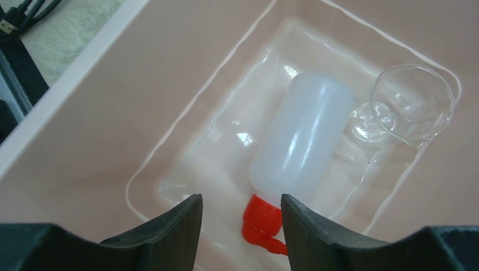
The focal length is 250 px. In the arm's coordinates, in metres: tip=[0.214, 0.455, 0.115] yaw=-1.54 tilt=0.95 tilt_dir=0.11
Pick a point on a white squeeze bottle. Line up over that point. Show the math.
White squeeze bottle: at (291, 158)
Where the gripper would land: (248, 196)
Offset right in the picture: about 0.037 m
Offset up in the picture: about 0.029 m
Picture right, in the arm's axes = (cos(yaw), sin(yaw)) = (cos(-1.54), sin(-1.54)) = (0.031, -1.000)
Picture up, in the arm's axes = (-sin(yaw), cos(yaw)) = (1.000, 0.031)
Move = offset right * picture right + offset up * picture up = 0.037 * (0.031, -1.000) + 0.029 * (1.000, 0.031) = (0.030, -0.036) m
New position = tip + move = (0.214, 0.455) + (0.030, -0.036) = (0.244, 0.419) m
Length of the move = sqrt(0.030^2 + (-0.036)^2) = 0.047 m
Already lined up (within 0.02 m)? 0.047 >= 0.02, so no
